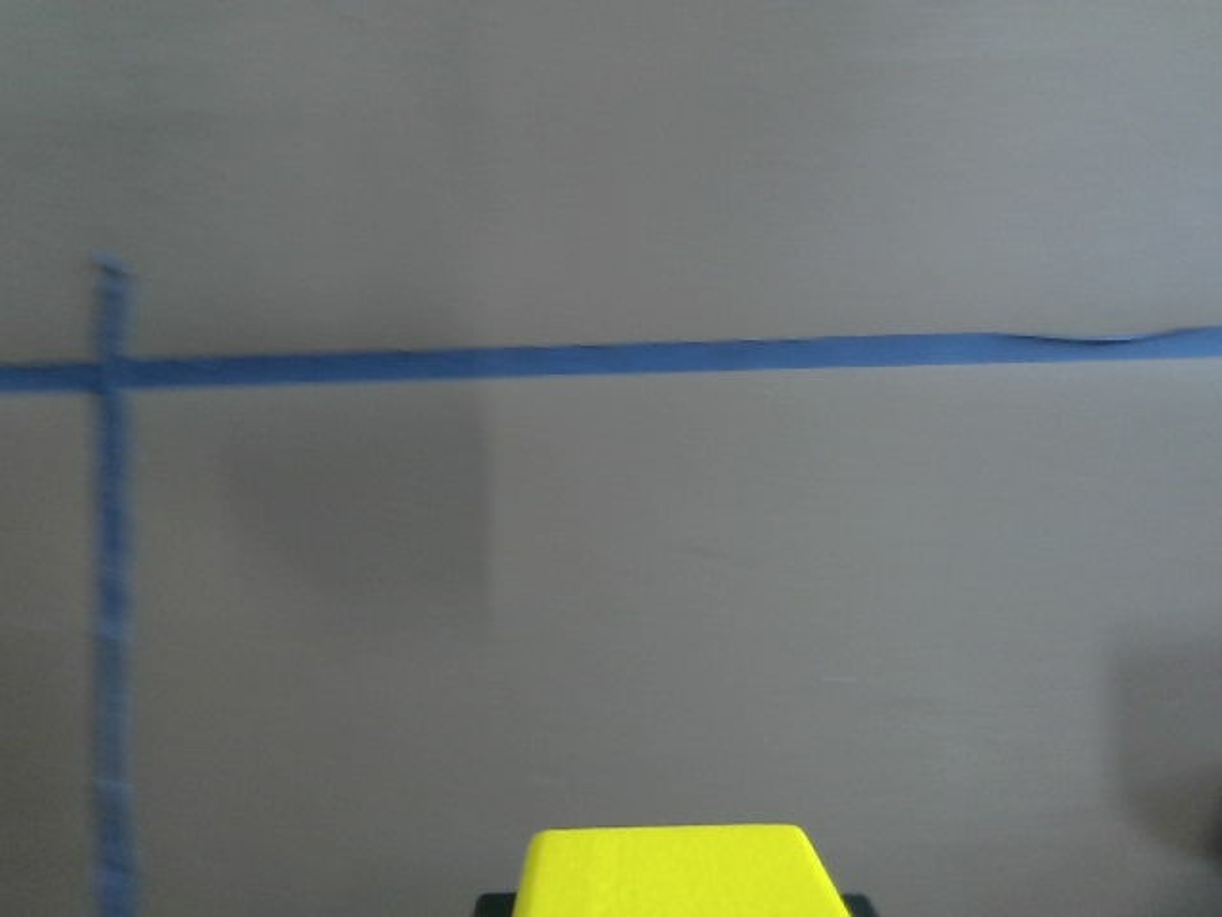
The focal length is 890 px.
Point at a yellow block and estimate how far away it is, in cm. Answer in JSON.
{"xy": [701, 870], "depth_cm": 13.4}
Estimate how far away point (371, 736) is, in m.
0.282
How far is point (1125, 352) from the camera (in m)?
0.280
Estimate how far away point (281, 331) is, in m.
0.277
